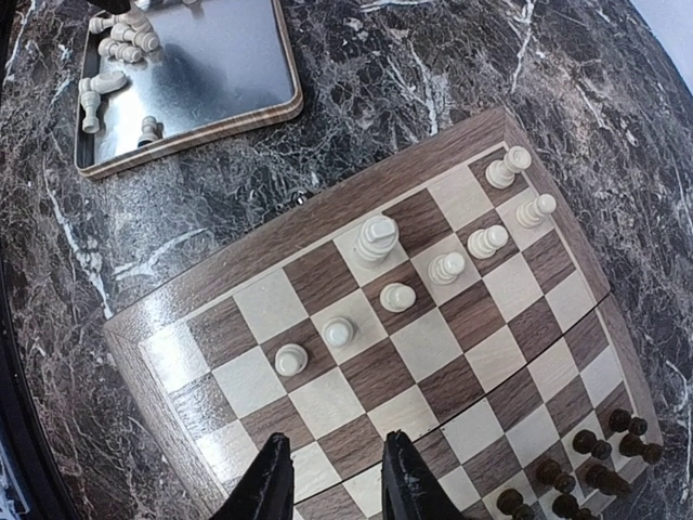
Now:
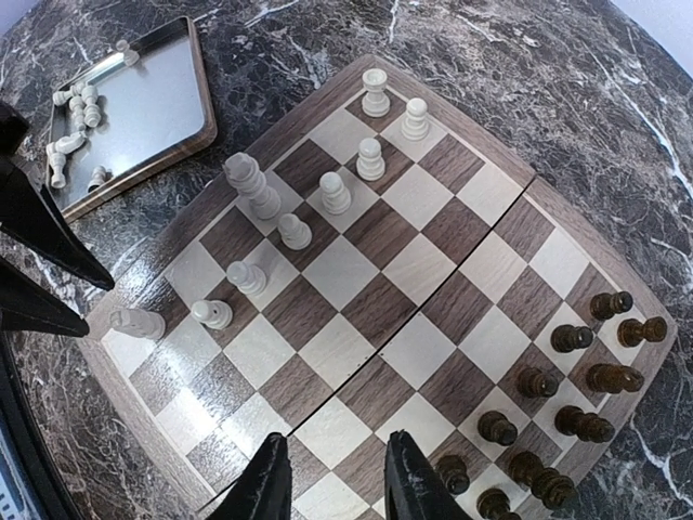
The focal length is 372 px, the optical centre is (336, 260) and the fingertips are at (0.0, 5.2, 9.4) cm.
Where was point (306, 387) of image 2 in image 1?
[367, 446]
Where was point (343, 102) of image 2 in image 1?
[467, 157]
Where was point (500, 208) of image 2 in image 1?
[575, 317]
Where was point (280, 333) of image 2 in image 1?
[354, 391]
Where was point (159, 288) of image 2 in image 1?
[224, 308]
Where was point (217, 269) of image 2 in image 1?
[298, 307]
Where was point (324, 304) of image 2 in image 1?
[404, 373]
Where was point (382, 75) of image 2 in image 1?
[527, 157]
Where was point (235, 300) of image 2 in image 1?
[313, 346]
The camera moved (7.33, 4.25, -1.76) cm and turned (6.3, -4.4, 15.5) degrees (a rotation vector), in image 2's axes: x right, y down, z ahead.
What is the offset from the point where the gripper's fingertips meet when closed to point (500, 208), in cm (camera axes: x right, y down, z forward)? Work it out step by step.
Match in image 1: (575, 317)
Lens distortion: too large to triangulate
Depth by eye ≈ 19.7 cm
Right of the camera ≈ 9.4 cm
Down from the camera ≈ -3.0 cm
From the fingertips = (right, down, depth) - fingertips = (9.4, -3.0, 19.7) - (0.0, 5.2, 9.4) = (9.4, -8.2, 10.3) cm
Between the fingers? no
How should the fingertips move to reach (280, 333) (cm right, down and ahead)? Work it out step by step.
Match in image 1: (354, 391)
Lens distortion: small
Corrected for the turn = (354, 391) rotated by (-6.3, 4.4, -15.5) degrees = (426, 426)
Parallax in x = 426 - 280 = 146 px
Pixels from centre = 426 - 336 = 90 px
Depth = (focal length * move right - pixels from centre * move ahead) / parallax = (372 * 7.33 - 90 * (-1.76)) / 146 = (2726.76 - (-158.4)) / 146 = 2885.16 / 146 = 19.8 cm
Right of the camera = (x - centre x) * depth / focal length = (280 - 336) * 19.8 / 372 = -3.0 cm
Down from the camera = (y - centre y) * depth / focal length = (333 - 260) * 19.8 / 372 = 3.9 cm
From the fingertips = (right, down, depth) - fingertips = (-3.0, 3.9, 19.8) - (0.0, 5.2, 9.4) = (-3.0, -1.3, 10.4) cm
Between the fingers? no
